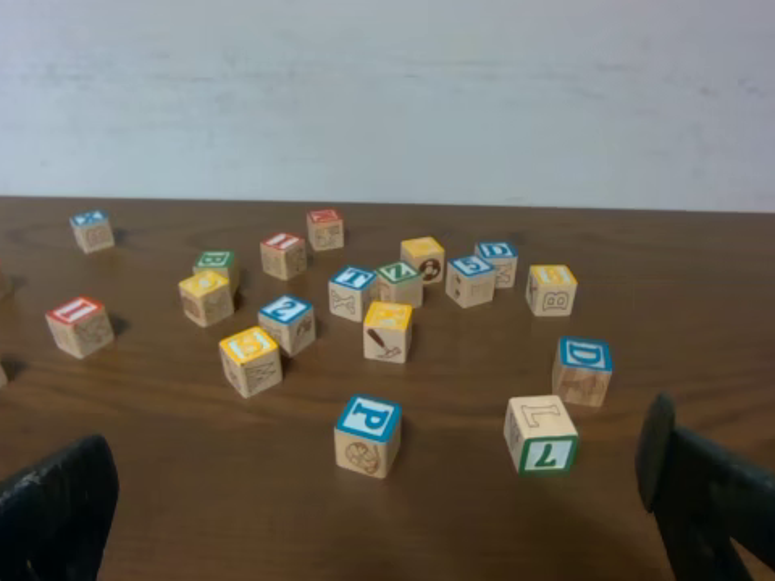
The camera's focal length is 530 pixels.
Which arrow key, right or left, moves a cursor on this image from the blue-edged cube at <582, 372> toward the block at <367, 433>? Answer in JSON.
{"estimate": "left"}

From the viewpoint of someone facing the lens, which side is the block at <367, 433> on when compared to the blue-edged cube at <582, 372>, left or right? Answer in JSON.
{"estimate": "right"}

